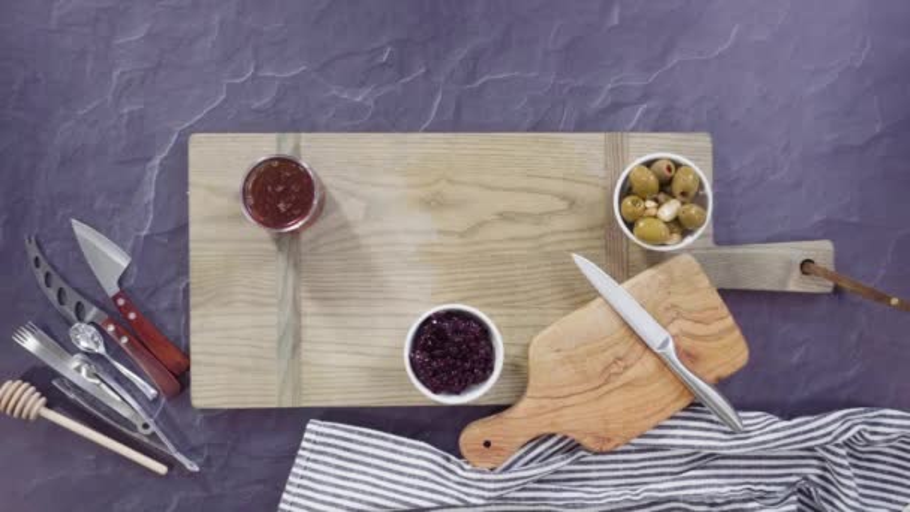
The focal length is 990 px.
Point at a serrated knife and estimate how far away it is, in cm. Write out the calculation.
Location: (657, 340)
Endpoints: (576, 255), (741, 430)
Apparent span = sqrt((741 - 576)**2 + (430 - 255)**2) = 241 px
Physical span ~ 22.0 cm
Depth = focal length * physical span / apparent span = 990 * 22.0 / 241 = 90.4 cm
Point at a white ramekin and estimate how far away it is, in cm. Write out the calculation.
Location: (475, 388)
Endpoints: (434, 400), (481, 313)
Apparent span = sqrt((481 - 434)**2 + (400 - 313)**2) = 99 px
Physical span ~ 8.7 cm
Depth = focal length * physical span / apparent span = 990 * 8.7 / 99 = 87.0 cm
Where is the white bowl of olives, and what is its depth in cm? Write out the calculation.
Location: (663, 201)
Endpoints: (615, 187), (710, 216)
Apparent span = sqrt((710 - 615)**2 + (216 - 187)**2) = 99 px
Physical span ~ 8.9 cm
Depth = focal length * physical span / apparent span = 990 * 8.9 / 99 = 89.0 cm
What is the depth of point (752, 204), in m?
1.01
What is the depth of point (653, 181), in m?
0.88
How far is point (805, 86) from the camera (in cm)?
102.2
